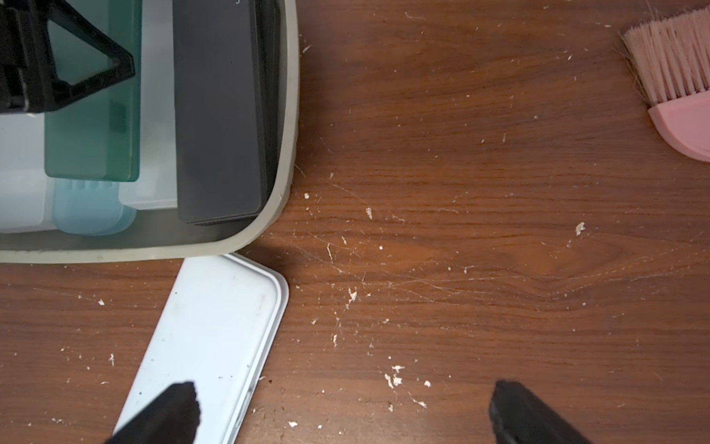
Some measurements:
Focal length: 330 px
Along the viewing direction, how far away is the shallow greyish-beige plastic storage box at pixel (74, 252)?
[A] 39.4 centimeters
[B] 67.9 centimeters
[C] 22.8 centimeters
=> C
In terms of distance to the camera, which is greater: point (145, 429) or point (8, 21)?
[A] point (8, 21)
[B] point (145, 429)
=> A
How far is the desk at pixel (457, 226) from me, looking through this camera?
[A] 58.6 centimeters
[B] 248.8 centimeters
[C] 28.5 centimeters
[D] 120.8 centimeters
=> C
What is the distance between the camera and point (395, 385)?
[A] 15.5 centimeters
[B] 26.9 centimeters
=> B
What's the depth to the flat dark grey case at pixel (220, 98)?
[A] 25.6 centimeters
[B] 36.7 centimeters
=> A
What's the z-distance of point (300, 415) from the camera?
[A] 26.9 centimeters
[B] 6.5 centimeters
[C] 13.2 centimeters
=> A
